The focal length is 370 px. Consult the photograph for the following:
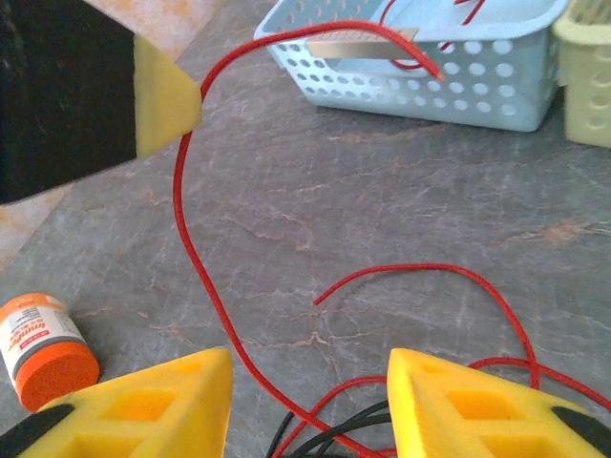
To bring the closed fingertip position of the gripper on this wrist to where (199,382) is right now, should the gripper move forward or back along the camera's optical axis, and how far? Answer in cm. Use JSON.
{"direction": "back", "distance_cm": 2.2}

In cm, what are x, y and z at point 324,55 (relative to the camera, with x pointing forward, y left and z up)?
(24.8, -1.0, 11.3)

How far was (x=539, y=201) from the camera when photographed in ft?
0.69

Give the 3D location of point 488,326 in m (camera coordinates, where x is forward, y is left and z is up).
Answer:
(0.193, -0.093, -0.052)

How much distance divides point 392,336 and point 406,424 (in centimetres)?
13.8

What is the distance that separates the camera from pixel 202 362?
0.08 meters

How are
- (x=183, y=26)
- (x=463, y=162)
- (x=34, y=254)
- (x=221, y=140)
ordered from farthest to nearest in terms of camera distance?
1. (x=183, y=26)
2. (x=34, y=254)
3. (x=221, y=140)
4. (x=463, y=162)

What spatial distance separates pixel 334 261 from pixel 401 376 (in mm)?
173

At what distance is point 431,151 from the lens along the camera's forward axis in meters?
0.26

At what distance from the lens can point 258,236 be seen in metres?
0.30

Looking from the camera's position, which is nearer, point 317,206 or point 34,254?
point 317,206

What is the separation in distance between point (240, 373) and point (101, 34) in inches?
8.21

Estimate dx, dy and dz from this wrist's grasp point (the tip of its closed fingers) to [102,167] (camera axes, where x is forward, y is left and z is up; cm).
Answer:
(1.2, 5.9, 5.2)

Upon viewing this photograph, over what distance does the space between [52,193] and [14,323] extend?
0.32m

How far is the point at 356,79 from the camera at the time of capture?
0.886ft

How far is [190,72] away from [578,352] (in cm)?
51.9

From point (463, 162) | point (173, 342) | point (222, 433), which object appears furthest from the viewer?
point (173, 342)

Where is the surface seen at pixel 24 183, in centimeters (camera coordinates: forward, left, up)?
(9.3, 7.2, 1.1)

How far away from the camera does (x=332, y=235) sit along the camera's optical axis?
10.48 inches

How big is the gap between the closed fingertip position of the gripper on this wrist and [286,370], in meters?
0.15

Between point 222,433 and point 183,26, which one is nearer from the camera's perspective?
point 222,433

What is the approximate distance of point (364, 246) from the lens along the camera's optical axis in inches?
9.84

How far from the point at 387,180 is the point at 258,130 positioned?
0.16 metres

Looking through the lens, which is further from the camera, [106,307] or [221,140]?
[221,140]

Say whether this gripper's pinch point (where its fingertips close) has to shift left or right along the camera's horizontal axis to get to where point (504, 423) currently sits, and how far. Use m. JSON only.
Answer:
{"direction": "right", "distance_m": 0.031}

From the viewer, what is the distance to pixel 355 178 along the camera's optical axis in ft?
0.93

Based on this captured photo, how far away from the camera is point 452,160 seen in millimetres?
252
